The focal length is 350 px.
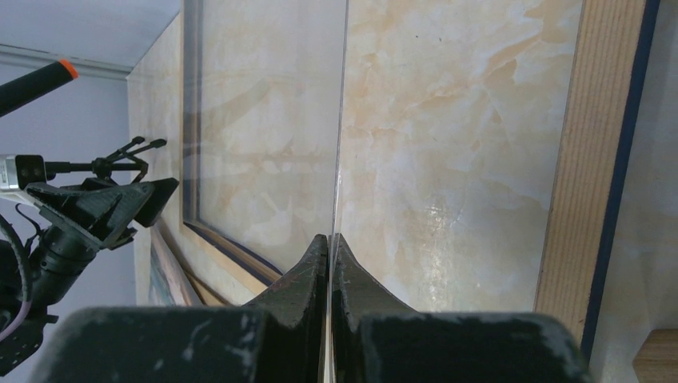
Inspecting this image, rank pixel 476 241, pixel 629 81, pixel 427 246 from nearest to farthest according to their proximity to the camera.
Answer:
1. pixel 629 81
2. pixel 476 241
3. pixel 427 246

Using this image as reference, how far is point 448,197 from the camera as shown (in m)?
0.166

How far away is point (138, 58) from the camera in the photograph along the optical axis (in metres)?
0.754

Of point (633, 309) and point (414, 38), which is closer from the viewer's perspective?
point (633, 309)

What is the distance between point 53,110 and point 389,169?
0.869 metres

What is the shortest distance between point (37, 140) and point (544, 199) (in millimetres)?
946

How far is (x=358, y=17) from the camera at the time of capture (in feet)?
0.681

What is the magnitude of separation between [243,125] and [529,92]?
0.260 meters

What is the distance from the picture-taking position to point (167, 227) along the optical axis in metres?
0.570

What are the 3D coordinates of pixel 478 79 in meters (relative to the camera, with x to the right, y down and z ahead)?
(0.061, -0.051, 0.152)

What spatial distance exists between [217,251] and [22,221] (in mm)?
653

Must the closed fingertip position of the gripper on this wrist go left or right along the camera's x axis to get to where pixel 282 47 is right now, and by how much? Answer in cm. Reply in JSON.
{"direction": "left", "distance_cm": 4.1}

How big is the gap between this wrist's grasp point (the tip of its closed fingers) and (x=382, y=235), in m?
0.058

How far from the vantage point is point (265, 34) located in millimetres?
293

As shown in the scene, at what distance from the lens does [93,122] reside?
789mm

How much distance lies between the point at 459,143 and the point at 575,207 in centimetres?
5.5

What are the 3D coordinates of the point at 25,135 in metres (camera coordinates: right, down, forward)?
(-0.659, -0.124, 0.718)

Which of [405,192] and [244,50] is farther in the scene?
[244,50]

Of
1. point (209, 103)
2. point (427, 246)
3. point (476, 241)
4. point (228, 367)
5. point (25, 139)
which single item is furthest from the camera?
point (25, 139)

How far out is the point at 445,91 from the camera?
16.4cm

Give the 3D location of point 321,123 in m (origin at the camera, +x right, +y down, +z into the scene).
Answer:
(-0.013, -0.049, 0.239)

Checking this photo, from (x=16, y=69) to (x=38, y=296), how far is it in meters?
0.569

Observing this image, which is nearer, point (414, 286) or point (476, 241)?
point (476, 241)

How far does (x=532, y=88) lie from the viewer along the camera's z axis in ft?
0.443

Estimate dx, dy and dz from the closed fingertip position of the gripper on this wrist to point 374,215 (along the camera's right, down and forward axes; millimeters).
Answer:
(25, -8, 55)

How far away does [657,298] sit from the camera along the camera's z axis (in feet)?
0.358

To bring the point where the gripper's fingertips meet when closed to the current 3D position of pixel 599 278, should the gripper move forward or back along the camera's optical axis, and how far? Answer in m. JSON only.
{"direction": "back", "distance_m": 0.029}
